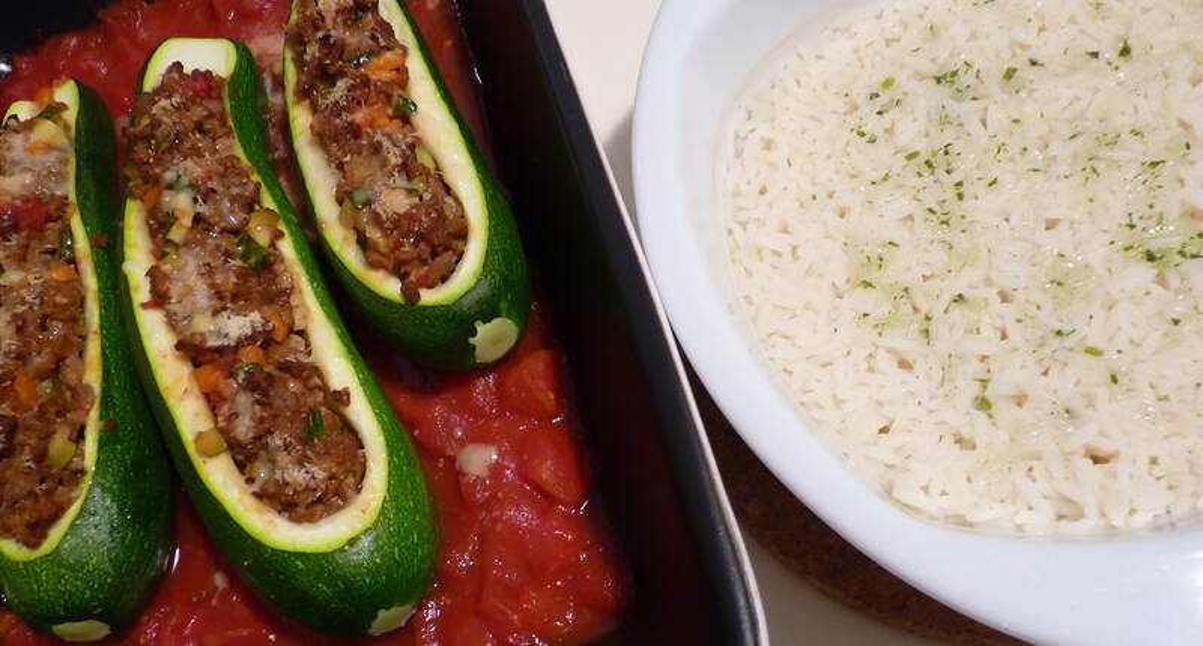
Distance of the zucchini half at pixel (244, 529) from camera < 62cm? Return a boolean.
true

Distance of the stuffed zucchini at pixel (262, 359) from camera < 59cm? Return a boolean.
true

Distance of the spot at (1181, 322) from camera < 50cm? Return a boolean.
true

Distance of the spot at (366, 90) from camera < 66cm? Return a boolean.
true

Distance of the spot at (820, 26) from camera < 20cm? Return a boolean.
false

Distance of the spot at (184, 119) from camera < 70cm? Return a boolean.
true

